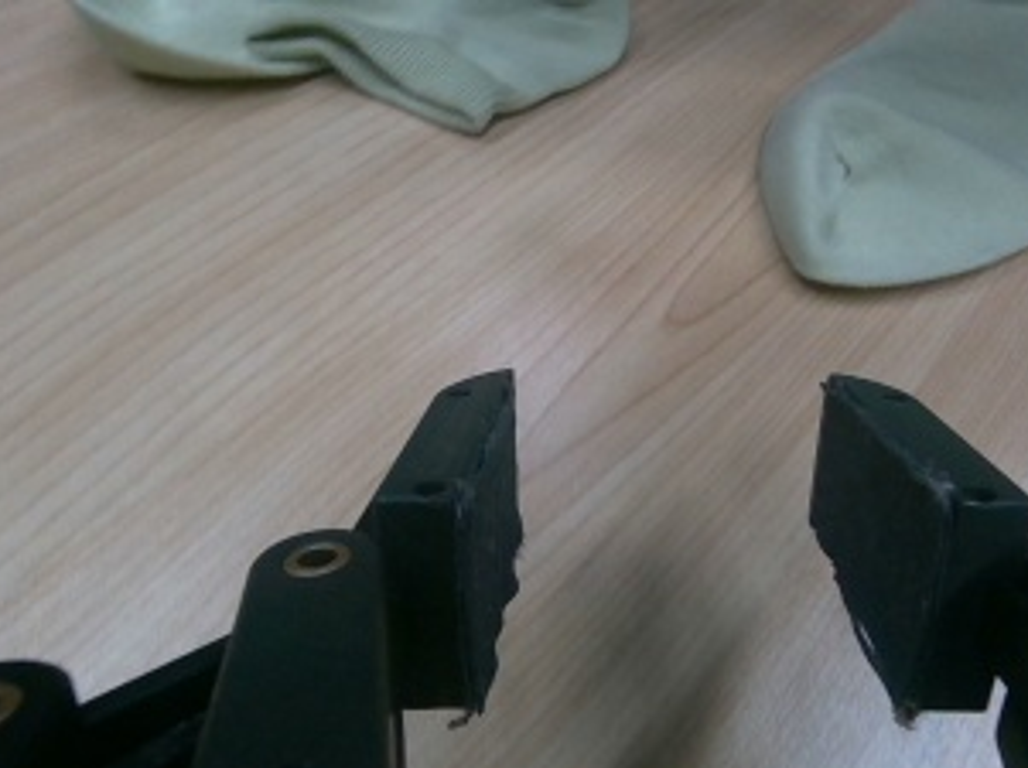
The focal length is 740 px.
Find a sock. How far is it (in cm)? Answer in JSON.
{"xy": [462, 59], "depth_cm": 18.7}
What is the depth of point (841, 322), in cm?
15.8
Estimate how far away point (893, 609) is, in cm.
8.0
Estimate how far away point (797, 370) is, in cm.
15.0
